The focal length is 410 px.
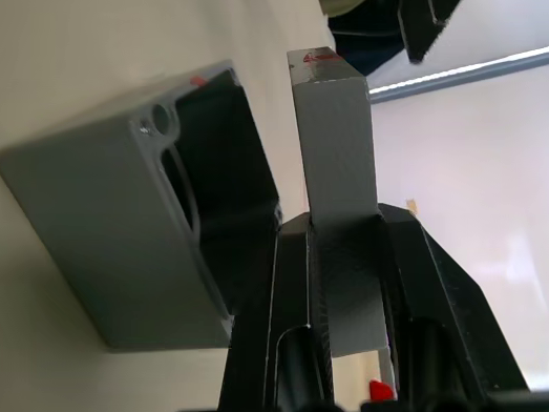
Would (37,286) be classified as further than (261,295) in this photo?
Yes

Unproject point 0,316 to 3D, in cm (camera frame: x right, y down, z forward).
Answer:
(-6.0, 2.4, 9.3)

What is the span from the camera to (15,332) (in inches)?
3.77

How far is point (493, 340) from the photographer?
0.06 m

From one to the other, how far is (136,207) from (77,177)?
0.051 ft

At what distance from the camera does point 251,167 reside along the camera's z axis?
0.551ft

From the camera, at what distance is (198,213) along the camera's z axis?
0.17m

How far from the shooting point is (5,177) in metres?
0.10

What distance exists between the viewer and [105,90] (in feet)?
0.45

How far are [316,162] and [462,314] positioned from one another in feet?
0.13

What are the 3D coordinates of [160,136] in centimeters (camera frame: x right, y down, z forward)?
(-2.7, -1.7, 10.0)

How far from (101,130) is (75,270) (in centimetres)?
3.9

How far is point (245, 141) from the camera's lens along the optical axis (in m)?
0.16

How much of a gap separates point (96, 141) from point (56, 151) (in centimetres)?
1.0

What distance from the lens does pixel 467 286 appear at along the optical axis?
0.07 metres

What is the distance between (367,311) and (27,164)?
8.7 centimetres

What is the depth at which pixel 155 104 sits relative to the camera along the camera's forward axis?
101 millimetres

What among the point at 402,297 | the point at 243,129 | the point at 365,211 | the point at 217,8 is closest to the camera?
the point at 402,297

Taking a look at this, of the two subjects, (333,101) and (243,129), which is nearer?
(333,101)

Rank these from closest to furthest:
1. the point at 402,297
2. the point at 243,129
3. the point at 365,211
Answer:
1. the point at 402,297
2. the point at 365,211
3. the point at 243,129

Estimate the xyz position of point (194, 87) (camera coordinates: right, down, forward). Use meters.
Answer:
(-0.023, -0.035, 0.121)

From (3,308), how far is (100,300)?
0.078ft

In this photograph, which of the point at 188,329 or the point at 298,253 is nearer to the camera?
the point at 298,253
